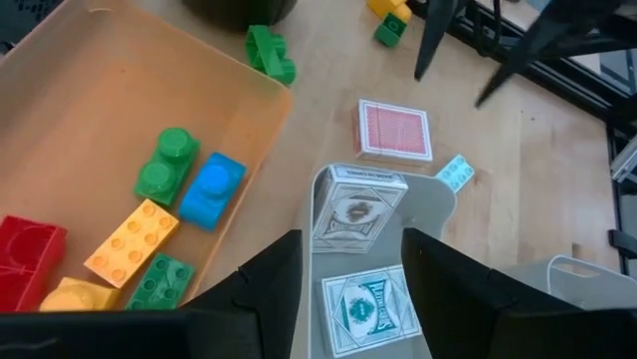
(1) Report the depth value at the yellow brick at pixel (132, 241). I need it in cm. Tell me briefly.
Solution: Looks like 24.8 cm.
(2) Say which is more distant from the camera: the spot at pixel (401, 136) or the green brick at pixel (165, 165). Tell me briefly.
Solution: The spot at pixel (401, 136) is further.
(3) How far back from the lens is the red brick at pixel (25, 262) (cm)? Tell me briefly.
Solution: About 21.1 cm.
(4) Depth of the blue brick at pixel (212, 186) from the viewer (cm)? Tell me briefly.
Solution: 24.7 cm.
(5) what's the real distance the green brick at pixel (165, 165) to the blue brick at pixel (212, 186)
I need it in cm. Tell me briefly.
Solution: About 4.6 cm.
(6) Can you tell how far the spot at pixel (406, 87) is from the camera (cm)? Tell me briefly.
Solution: 42.0 cm or so.
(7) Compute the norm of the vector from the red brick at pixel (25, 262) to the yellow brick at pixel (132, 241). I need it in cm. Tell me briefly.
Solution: The distance is about 6.2 cm.
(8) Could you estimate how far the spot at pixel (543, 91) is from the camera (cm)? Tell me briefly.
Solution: I'd estimate 51.7 cm.
